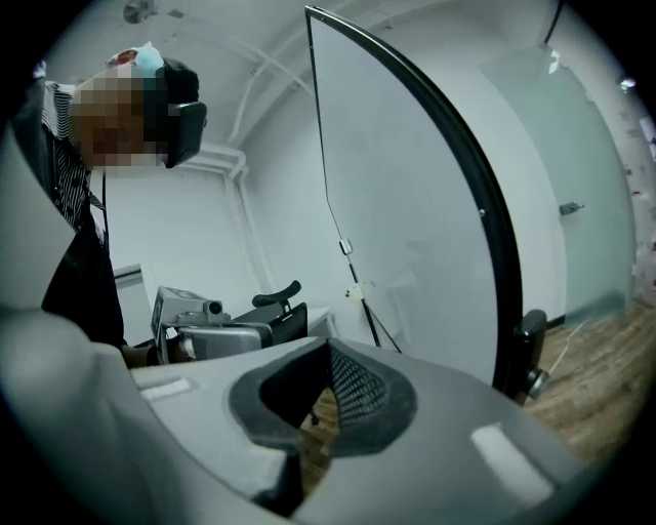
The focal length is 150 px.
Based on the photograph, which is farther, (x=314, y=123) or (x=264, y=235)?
(x=264, y=235)

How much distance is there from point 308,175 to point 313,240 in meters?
0.750

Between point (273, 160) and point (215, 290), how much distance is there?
1.818m

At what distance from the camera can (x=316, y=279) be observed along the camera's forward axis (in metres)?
1.837

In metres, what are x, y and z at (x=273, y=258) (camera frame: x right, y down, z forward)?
(-0.816, -0.098, 2.136)

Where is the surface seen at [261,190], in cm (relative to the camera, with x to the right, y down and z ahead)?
(-98.4, -108.8, 199.7)

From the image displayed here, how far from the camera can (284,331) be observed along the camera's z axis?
106.1 cm

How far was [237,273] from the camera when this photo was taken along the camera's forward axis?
175.3 centimetres

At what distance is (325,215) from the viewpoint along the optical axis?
161.0cm

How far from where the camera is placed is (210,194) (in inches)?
64.32

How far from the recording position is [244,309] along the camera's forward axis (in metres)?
1.711

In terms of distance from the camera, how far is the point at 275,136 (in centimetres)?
172.2

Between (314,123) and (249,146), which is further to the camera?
(249,146)

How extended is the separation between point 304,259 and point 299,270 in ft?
0.539

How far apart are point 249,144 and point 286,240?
1.803 meters

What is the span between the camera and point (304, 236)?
70.57 inches

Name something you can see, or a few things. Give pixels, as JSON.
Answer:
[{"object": "black knob", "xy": [528, 353]}, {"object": "wooden floor", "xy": [600, 359]}]
